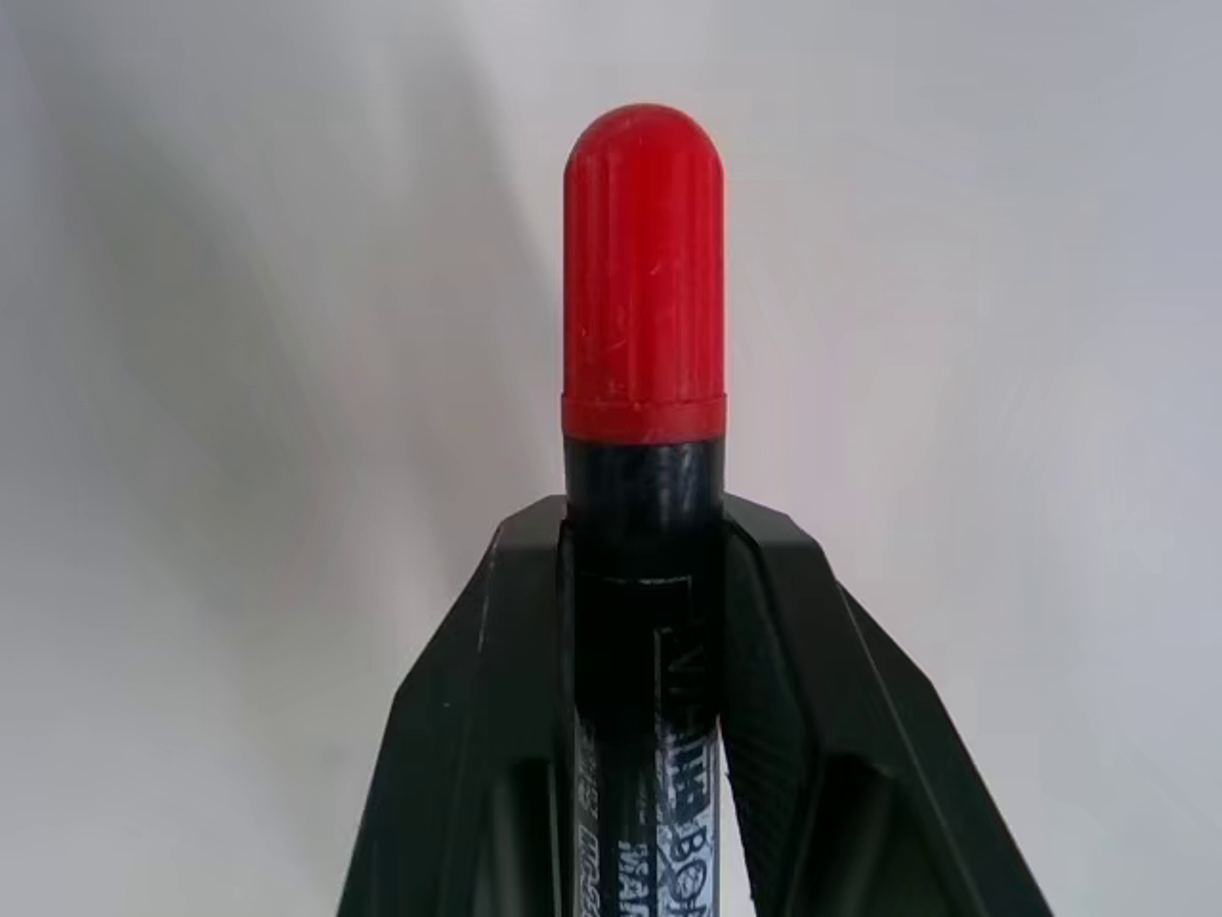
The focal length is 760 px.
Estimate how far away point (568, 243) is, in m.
0.078
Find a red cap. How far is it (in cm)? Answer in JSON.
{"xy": [646, 266], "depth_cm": 7.4}
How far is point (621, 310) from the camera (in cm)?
7.5
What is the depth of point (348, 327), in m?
0.131
